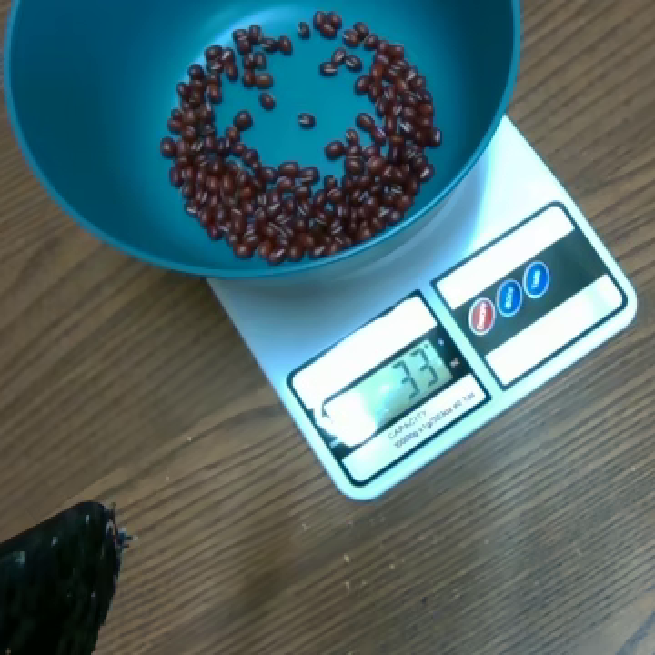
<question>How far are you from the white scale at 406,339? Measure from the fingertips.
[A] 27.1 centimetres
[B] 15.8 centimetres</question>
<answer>[B]</answer>
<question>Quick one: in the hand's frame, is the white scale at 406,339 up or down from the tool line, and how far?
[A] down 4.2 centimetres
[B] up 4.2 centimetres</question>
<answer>[A]</answer>
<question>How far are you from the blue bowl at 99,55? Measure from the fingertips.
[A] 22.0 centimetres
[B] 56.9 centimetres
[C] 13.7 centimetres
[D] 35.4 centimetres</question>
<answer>[A]</answer>
